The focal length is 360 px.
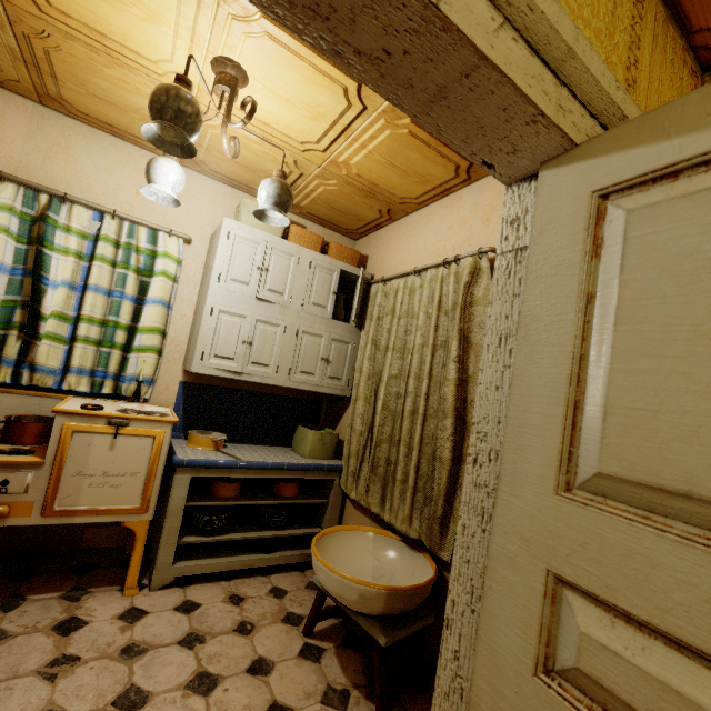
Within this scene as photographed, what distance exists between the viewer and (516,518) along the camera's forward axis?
826 mm

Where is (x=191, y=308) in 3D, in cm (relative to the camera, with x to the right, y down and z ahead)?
(-131, -38, 285)

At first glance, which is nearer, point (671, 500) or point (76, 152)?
point (671, 500)

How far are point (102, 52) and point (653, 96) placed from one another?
2.51 meters

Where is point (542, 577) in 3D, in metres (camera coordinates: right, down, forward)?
(0.40, 0.47, 0.75)

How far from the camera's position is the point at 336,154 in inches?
92.4

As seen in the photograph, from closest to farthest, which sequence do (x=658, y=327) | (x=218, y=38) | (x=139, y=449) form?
(x=658, y=327)
(x=218, y=38)
(x=139, y=449)

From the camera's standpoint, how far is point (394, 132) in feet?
6.74

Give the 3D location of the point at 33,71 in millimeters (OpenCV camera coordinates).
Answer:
(-1873, -1653, 2070)

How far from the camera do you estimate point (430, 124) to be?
894mm

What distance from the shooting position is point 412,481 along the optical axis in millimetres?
2168

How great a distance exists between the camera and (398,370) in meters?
2.51

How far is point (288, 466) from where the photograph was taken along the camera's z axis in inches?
102

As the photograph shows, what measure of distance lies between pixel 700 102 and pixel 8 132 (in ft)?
11.2

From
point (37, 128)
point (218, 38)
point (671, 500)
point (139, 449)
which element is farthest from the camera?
point (37, 128)

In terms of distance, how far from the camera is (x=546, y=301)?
0.87 metres

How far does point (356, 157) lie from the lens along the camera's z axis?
7.65ft

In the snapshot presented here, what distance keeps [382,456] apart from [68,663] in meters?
1.84

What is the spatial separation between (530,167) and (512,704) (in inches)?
50.8

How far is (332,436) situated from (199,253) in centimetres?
184

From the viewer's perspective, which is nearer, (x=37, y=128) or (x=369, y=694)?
(x=369, y=694)

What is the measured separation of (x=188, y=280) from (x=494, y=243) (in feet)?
7.49

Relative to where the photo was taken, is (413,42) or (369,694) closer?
(413,42)
